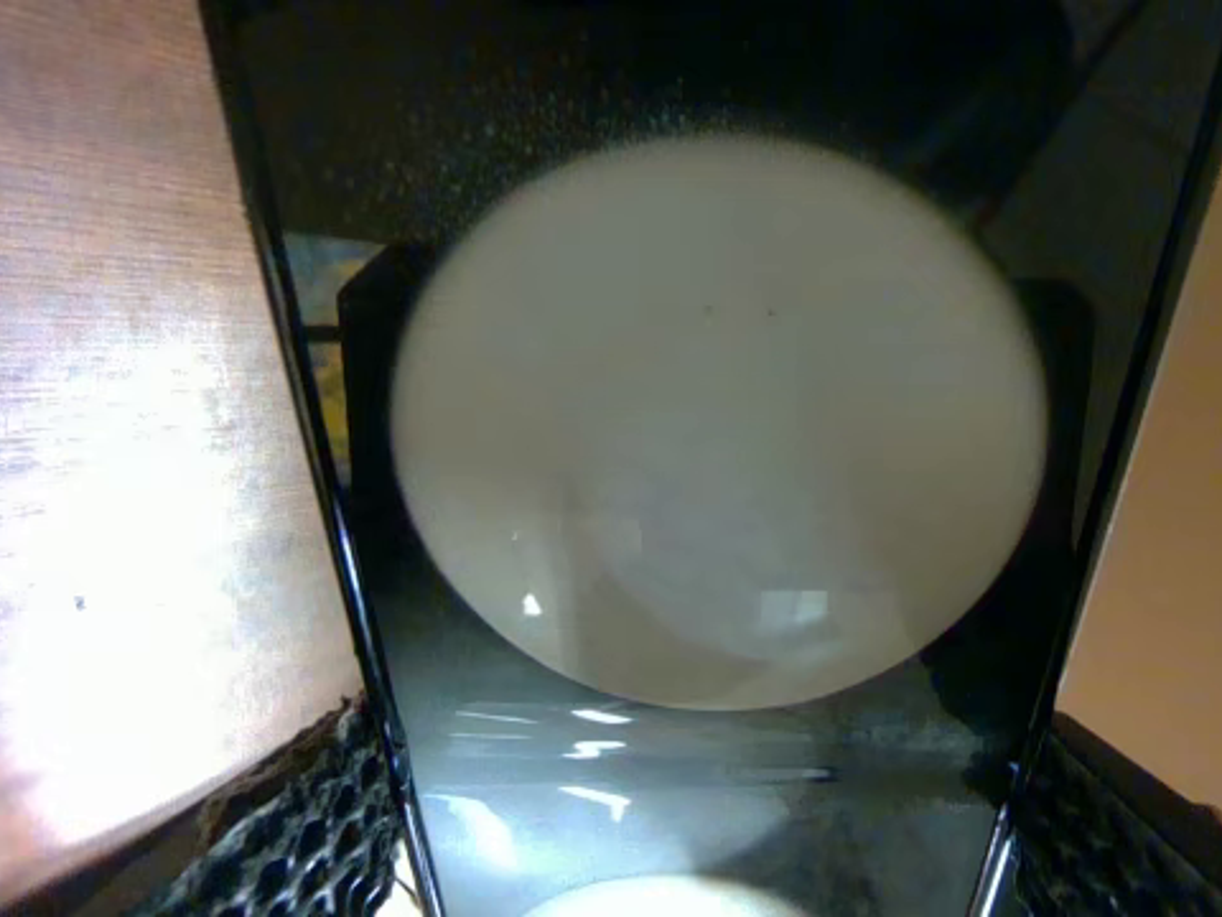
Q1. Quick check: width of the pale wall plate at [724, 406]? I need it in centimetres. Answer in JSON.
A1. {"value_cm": 5.7}

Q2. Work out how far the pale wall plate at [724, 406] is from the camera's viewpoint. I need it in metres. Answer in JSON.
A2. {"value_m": 0.073}

